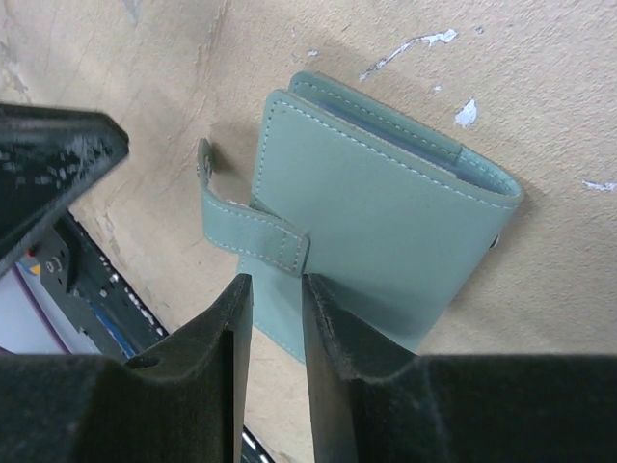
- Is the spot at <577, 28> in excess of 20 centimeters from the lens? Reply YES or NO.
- NO
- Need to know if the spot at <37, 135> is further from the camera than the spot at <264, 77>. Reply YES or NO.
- NO
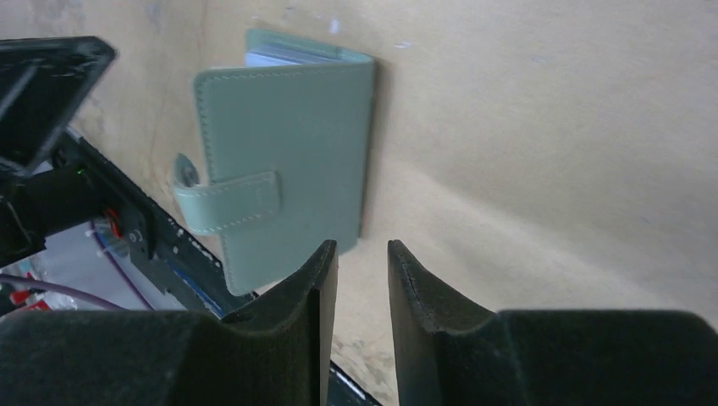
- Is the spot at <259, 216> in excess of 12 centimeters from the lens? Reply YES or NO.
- YES
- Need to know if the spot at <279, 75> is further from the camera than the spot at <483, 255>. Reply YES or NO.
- NO
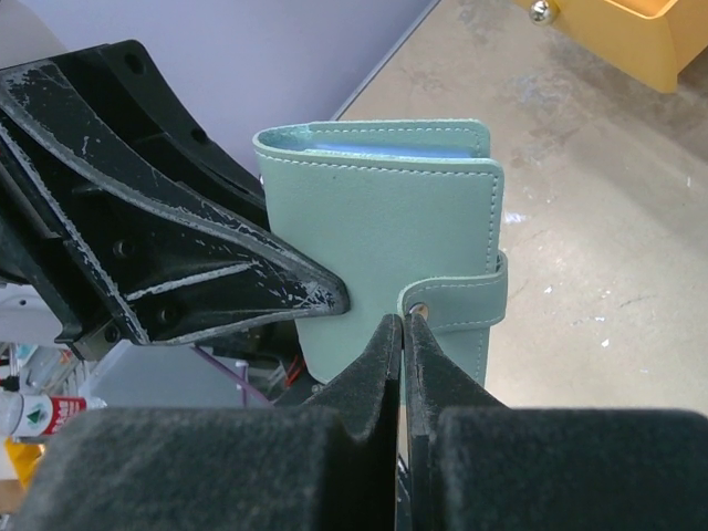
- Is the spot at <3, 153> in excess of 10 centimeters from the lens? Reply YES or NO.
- YES
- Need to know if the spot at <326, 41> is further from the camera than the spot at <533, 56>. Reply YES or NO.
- YES
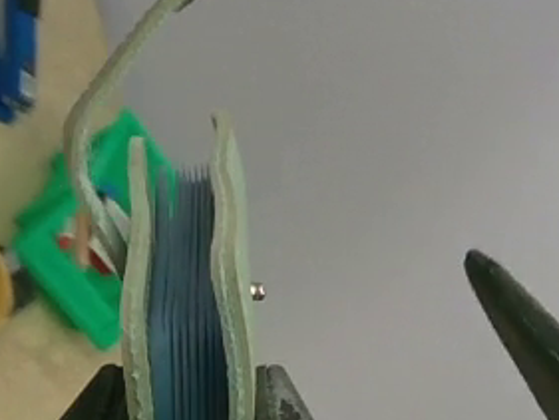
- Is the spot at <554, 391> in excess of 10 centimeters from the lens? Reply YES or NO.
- YES
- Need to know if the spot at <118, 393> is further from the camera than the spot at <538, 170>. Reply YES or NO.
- NO
